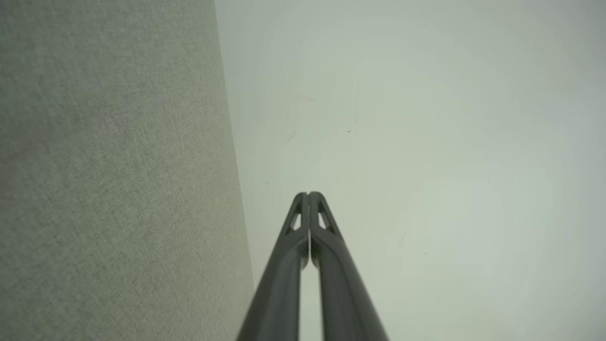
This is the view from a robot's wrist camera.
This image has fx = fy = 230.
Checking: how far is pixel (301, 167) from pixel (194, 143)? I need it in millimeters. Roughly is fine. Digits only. 397
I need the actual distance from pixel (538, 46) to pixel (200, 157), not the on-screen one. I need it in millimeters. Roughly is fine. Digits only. 702
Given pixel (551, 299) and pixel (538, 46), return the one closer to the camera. pixel (538, 46)
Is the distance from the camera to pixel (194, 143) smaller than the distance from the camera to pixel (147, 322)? no
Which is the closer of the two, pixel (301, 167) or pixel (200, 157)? pixel (200, 157)
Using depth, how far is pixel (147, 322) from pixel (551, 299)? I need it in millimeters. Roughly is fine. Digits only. 1104
